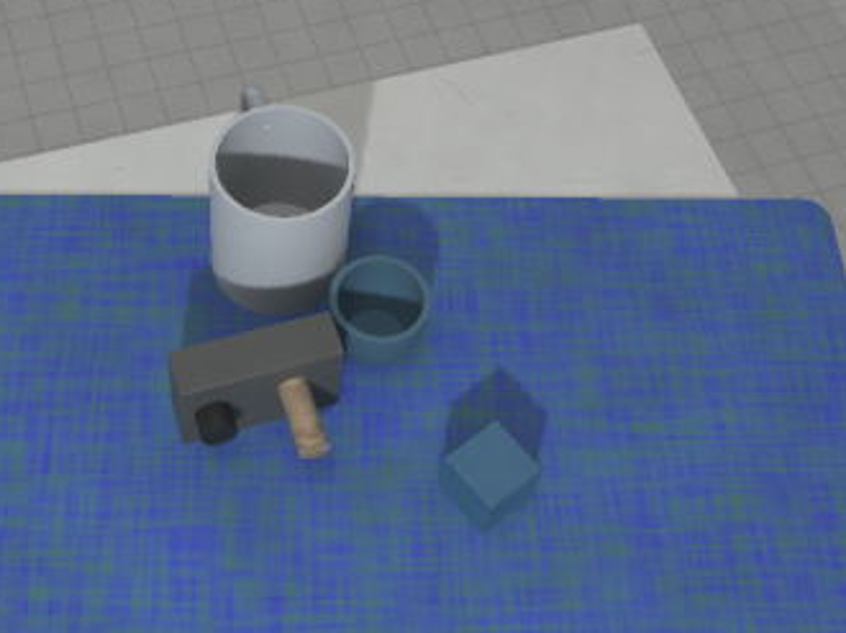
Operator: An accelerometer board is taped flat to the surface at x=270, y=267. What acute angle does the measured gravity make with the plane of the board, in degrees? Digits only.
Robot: 0
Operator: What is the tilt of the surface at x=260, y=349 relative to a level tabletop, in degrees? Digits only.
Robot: 0
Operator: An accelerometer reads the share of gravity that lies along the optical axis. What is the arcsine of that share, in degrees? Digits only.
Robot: 59
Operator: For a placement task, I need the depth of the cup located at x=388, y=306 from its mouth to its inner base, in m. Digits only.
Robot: 0.04
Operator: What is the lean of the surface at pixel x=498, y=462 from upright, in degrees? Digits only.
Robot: 90
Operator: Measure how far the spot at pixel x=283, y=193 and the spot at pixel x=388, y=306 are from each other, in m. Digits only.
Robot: 0.08
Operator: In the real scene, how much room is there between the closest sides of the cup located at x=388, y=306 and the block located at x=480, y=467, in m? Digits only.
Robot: 0.06
